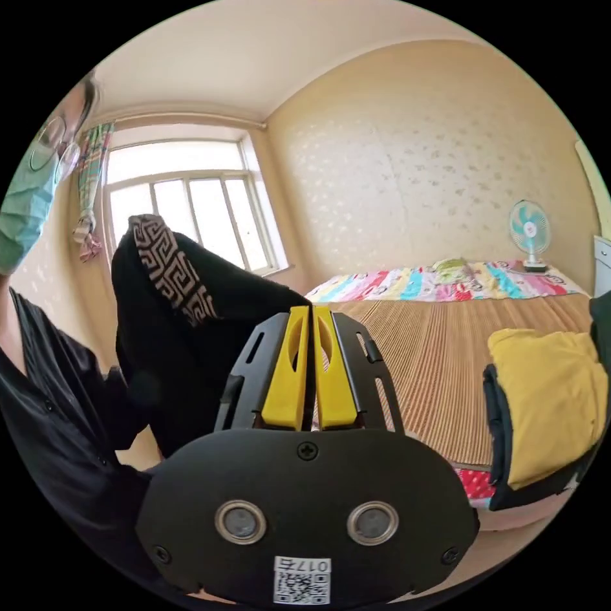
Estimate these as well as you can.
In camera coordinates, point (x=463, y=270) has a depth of 1.08 m.
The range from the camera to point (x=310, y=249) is 2.32 m.
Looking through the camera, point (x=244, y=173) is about 2.00 m away.
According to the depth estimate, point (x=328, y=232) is 2.07 m from the camera.
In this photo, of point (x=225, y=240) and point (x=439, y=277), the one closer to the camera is point (x=439, y=277).
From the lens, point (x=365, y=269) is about 1.95 m away.
